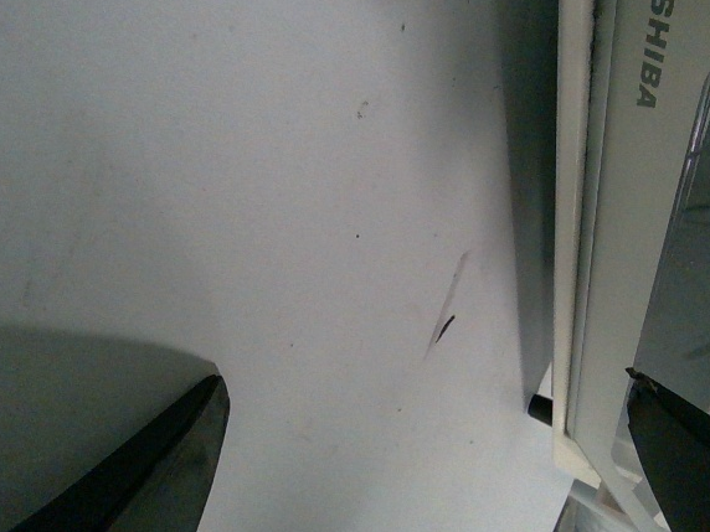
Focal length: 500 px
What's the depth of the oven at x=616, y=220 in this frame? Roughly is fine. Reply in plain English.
Maybe 16 centimeters.
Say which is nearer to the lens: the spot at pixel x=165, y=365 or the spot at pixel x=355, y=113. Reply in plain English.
The spot at pixel x=165, y=365 is closer to the camera.
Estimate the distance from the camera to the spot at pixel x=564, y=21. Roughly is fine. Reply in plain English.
I'd say 12 centimeters.
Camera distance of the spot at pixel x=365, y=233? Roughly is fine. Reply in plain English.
Roughly 13 centimeters.
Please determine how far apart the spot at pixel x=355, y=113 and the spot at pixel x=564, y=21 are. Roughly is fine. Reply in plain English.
Estimated: 6 centimeters.
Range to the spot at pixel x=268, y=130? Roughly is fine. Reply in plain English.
Looks like 9 centimeters.
